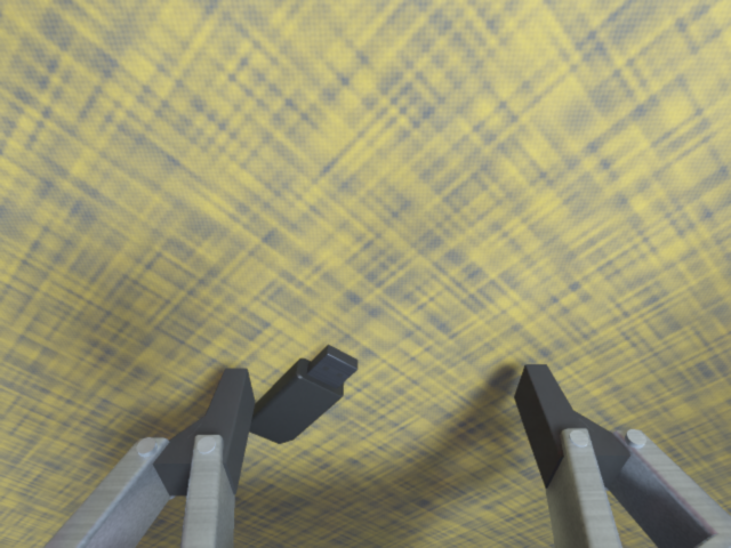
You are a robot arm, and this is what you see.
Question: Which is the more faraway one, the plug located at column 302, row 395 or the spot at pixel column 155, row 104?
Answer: plug located at column 302, row 395

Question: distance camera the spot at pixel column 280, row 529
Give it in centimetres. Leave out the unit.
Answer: 22.3

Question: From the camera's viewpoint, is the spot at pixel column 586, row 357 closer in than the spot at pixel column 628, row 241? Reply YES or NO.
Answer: NO

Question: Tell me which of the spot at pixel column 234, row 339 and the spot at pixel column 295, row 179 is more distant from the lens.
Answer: spot at pixel column 234, row 339

